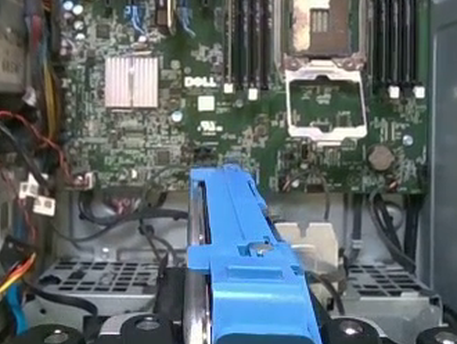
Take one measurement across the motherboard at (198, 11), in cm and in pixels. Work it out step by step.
Physical size ~ 31.2 cm
Endpoints: (58, 11), (425, 11)
Size in the image = 425 - 58 = 367 px
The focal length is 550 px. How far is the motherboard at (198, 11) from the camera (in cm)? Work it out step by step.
Depth = focal length * physical size / size in the image = 550 * 31.2 / 367 = 46.8 cm
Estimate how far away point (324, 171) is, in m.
0.472
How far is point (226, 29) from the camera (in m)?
0.465
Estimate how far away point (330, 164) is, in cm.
47.1
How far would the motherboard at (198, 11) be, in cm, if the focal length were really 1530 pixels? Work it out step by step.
Depth = focal length * physical size / size in the image = 1530 * 31.2 / 367 = 130.1 cm
